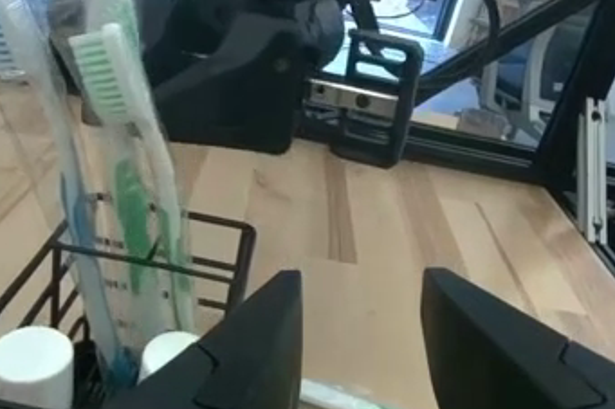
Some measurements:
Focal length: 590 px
The toothbrush @ [6, 31]: offset from the fingertips, in the hand frame?
a) right by 10.3 centimetres, then up by 4.0 centimetres, then forward by 8.2 centimetres
b) left by 10.3 centimetres, then down by 4.0 centimetres, then forward by 8.2 centimetres
c) left by 10.3 centimetres, then up by 4.0 centimetres, then forward by 8.2 centimetres
d) right by 10.3 centimetres, then down by 4.0 centimetres, then forward by 8.2 centimetres
Answer:
c)
To line the hand up with the holder @ [53, 301], how far left or right, and how far up or down?
a) right by 11.0 centimetres, then down by 6.0 centimetres
b) left by 11.0 centimetres, then up by 6.0 centimetres
c) left by 11.0 centimetres, then down by 6.0 centimetres
d) right by 11.0 centimetres, then up by 6.0 centimetres
Answer:
c)
In the approach direction, what's the distance between the fingertips and the holder @ [53, 301]?
a) 15.8 centimetres
b) 25.9 centimetres
c) 9.6 centimetres
Answer:
c)
